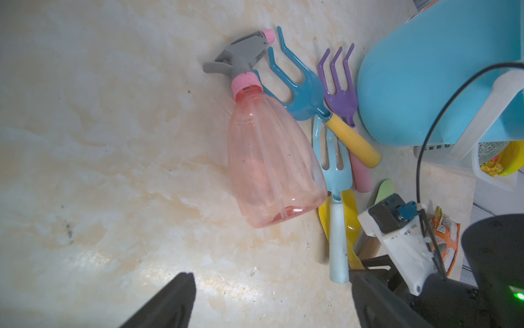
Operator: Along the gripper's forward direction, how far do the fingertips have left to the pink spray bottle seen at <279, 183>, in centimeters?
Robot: 6.2
